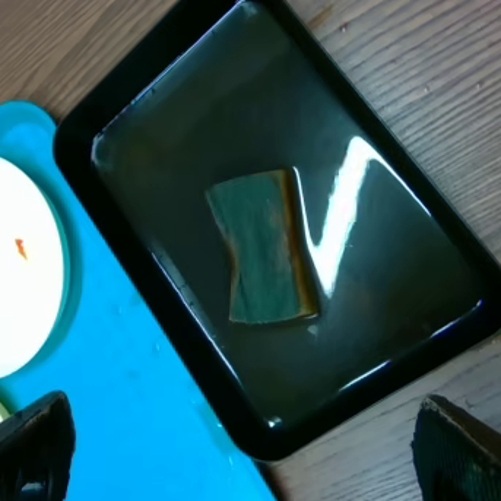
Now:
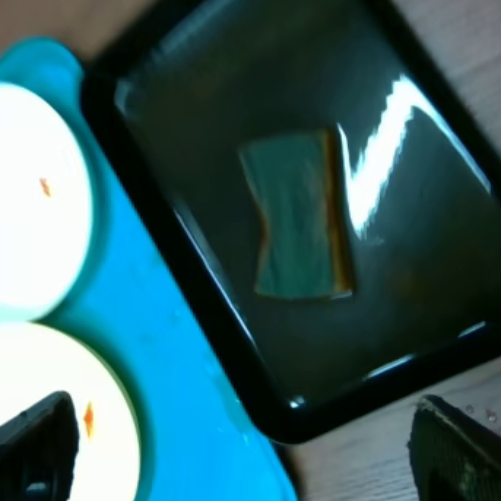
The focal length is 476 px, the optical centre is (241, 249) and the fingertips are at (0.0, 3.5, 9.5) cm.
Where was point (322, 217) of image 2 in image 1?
[284, 246]
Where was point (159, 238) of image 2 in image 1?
[136, 277]
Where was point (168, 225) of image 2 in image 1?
[144, 264]
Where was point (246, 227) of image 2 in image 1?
[217, 261]
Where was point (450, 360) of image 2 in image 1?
[409, 369]
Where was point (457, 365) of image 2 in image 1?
[414, 374]
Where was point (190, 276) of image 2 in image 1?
[167, 310]
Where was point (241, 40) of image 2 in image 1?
[200, 91]
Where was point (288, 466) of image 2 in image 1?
[272, 484]
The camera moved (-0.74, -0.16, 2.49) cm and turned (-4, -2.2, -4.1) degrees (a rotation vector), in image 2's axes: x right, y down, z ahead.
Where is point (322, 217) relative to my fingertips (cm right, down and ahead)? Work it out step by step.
In image 1: (284, 246)
Lens distortion: small
Corrected for the turn = (284, 246) rotated by (4, 2.2, 4.1) degrees = (304, 216)
Parallax in x = 304 − 322 = -18 px
Pixels from centre = 304 − 241 = 63 px
Depth = (focal length × move right − pixels from centre × move ahead) / parallax = (476 × (-0.74) − 63 × 2.49) / (-18) = (-352.24 − 156.87) / (-18) = -509.11 / (-18) = 28.3 cm
Right of the camera = (x − centre x) × depth / focal length = (322 − 241) × 28.3 / 476 = 4.8 cm
Down from the camera = (y − centre y) × depth / focal length = (217 − 249) × 28.3 / 476 = -1.9 cm
From the fingertips = (right, down, depth) − fingertips = (4.8, -1.9, 28.3) − (0.0, 3.5, 9.5) = (4.8, -5.4, 18.8) cm
Is that point where the fingertips would close? no
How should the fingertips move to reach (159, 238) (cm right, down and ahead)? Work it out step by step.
In image 1: (136, 277)
Lens distortion: small
Corrected for the turn = (136, 277) rotated by (4, 2.2, 4.1) degrees = (155, 237)
Parallax in x = 155 − 159 = -4 px, too small to triangulate
Estimated depth ≈ 31.6 cm
Right of the camera = (x − centre x) × depth / focal length = (159 − 241) × 31.6 / 476 = -5.4 cm
Down from the camera = (y − centre y) × depth / focal length = (238 − 249) × 31.6 / 476 = -0.7 cm
From the fingertips = (right, down, depth) − fingertips = (-5.4, -0.7, 31.6) − (0.0, 3.5, 9.5) = (-5.4, -4.2, 22.1) cm
Is that point where the fingertips would close? no
